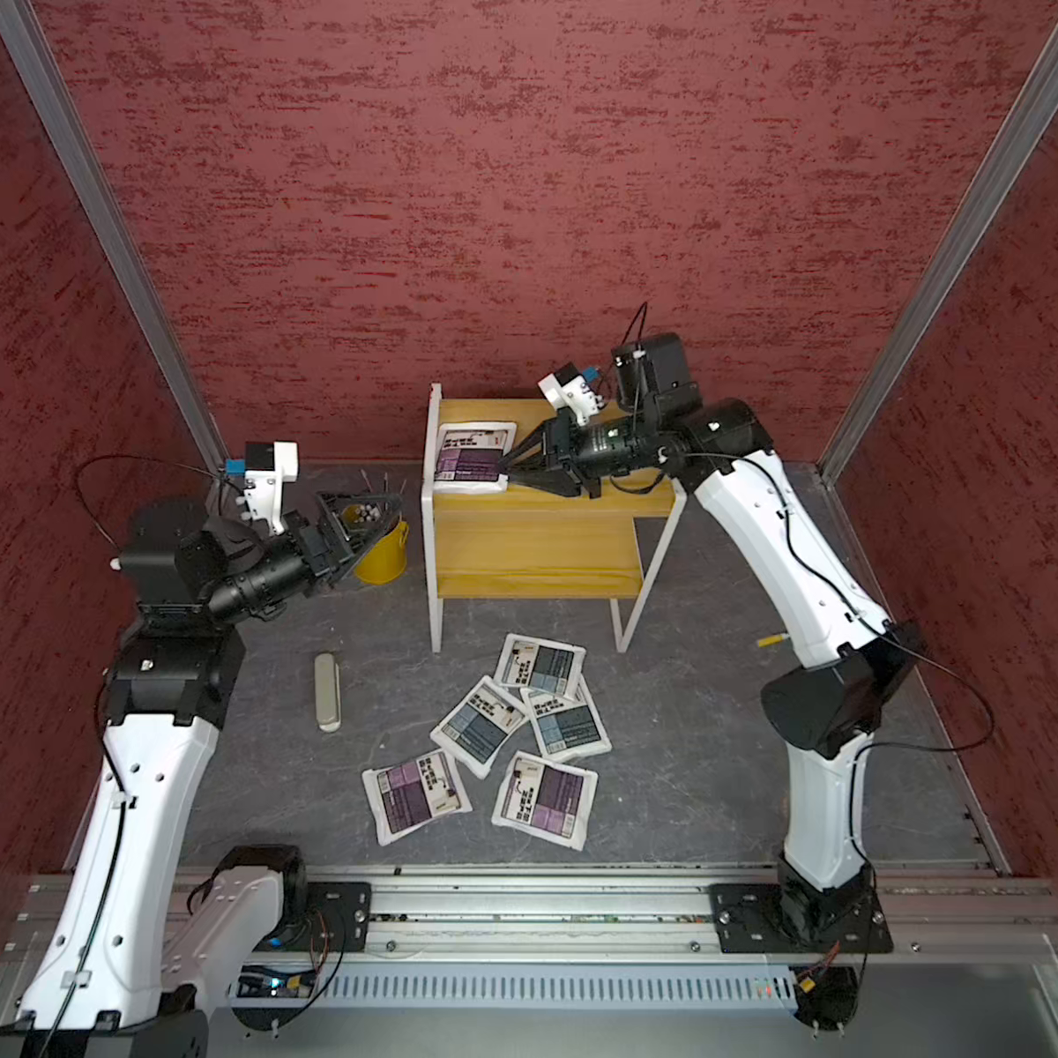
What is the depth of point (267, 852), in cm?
68.3
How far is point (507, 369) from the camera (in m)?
1.10
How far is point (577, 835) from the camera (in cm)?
81.0
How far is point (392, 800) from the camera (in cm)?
83.0
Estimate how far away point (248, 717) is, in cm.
91.5
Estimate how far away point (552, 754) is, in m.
0.87
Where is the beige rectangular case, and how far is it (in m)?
(329, 680), 0.912 m
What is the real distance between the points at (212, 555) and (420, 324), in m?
0.65
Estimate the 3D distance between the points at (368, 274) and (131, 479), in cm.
47.8
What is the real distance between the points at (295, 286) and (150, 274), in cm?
21.7
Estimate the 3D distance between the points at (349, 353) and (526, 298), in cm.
31.0
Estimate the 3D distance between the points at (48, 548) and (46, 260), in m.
0.36
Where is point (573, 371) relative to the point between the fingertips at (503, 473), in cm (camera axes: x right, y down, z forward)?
7.9, -11.4, -0.8
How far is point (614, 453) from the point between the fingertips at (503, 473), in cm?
14.0
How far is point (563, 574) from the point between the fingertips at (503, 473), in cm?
21.1
